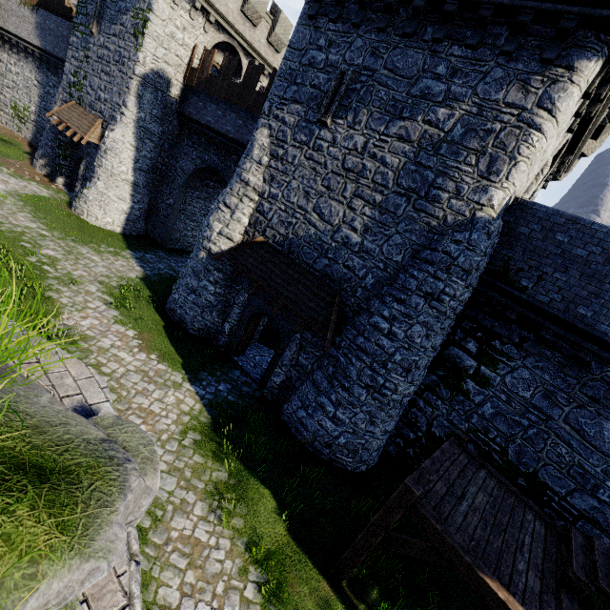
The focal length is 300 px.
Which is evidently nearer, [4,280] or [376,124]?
[376,124]

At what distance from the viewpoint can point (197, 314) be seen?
13836 millimetres

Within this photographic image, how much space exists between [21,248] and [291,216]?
39.6 ft

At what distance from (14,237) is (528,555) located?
68.9ft

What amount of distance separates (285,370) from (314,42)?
12236mm

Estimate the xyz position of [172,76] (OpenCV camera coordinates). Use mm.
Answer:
(-7953, -13753, 18375)

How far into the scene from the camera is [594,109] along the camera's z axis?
9289mm

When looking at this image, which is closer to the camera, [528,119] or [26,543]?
[26,543]

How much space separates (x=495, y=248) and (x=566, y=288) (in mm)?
2169

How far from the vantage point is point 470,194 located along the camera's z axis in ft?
28.3

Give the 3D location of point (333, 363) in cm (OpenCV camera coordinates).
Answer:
(97, 202, 1052)

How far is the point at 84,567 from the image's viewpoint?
1.45m

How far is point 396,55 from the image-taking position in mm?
9617

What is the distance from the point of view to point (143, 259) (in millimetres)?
18203

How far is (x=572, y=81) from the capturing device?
24.5ft

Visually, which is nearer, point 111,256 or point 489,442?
point 489,442

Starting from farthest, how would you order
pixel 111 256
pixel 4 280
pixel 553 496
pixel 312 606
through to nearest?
pixel 111 256
pixel 4 280
pixel 553 496
pixel 312 606

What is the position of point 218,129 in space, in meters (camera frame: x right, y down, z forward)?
(-5.00, -10.19, 17.67)

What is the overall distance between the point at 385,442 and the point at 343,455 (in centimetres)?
277

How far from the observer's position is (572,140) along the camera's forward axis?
11656 mm

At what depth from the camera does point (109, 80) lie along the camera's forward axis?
60.8 feet

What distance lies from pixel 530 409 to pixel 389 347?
463 centimetres

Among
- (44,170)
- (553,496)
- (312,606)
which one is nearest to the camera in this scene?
(312,606)
